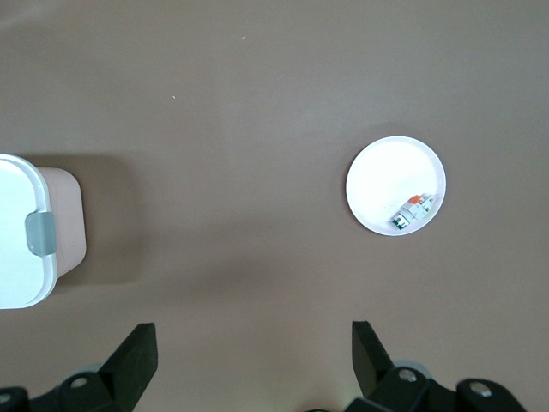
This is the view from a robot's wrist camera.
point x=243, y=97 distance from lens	61.3 centimeters
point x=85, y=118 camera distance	62.1 centimeters
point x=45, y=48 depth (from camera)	60.5 centimeters
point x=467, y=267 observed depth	65.1 centimeters
